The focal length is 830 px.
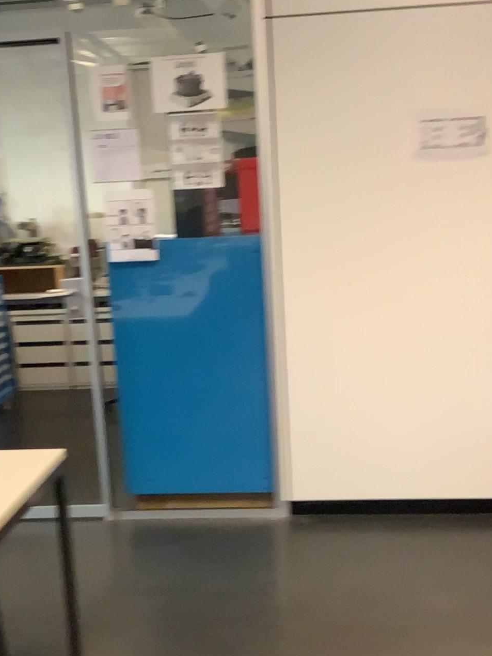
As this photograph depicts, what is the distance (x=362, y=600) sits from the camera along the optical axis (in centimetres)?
287

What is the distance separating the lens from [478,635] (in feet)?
8.58

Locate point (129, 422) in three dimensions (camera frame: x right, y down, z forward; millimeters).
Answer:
(-517, 423, 3677)

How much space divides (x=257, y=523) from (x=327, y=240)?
4.14 ft

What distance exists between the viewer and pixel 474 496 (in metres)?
3.61

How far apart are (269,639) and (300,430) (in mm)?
1111

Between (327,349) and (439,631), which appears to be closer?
(439,631)

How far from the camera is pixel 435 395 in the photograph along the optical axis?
11.6 feet

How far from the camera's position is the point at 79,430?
480 cm

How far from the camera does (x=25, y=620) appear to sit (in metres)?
2.84

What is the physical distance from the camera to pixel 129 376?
365 centimetres

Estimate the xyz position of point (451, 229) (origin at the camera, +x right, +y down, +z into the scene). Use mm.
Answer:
(836, -401, 3388)

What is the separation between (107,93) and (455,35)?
1394mm

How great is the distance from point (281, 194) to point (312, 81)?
1.49 ft

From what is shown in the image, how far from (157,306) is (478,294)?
1353mm

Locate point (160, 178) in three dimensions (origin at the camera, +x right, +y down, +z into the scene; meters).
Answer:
(-0.35, -0.62, 3.45)

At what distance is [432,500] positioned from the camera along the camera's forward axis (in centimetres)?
363

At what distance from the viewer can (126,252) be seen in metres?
3.55

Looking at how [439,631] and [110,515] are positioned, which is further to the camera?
[110,515]

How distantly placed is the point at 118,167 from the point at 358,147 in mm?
989
